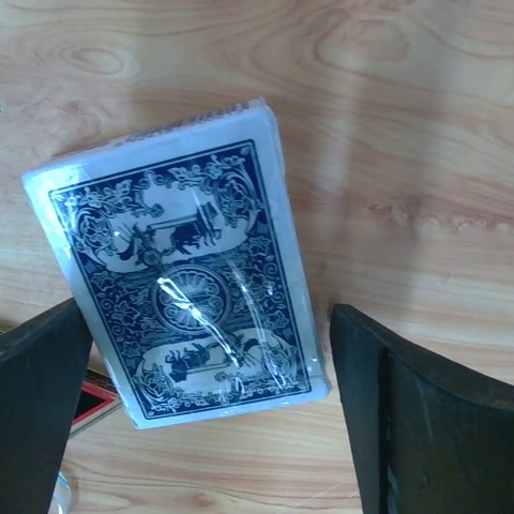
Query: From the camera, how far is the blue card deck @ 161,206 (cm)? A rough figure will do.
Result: approximately 12 cm
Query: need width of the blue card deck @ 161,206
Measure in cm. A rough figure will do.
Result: approximately 6 cm
